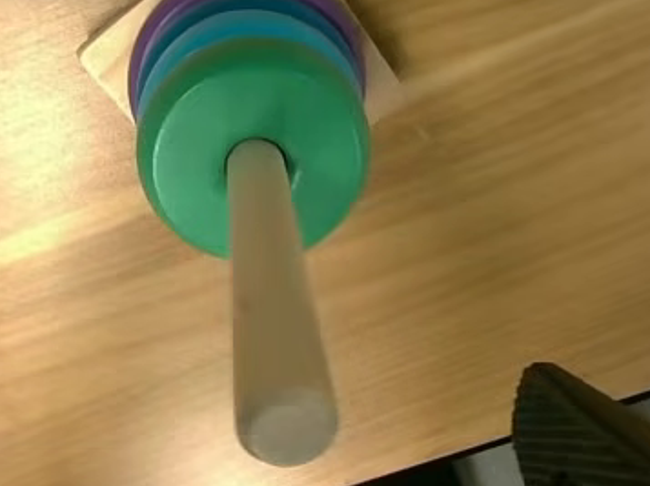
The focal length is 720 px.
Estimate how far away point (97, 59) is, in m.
0.242
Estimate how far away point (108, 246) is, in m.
0.292
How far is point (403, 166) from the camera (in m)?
0.283
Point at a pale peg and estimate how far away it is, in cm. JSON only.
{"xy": [283, 319], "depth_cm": 10.8}
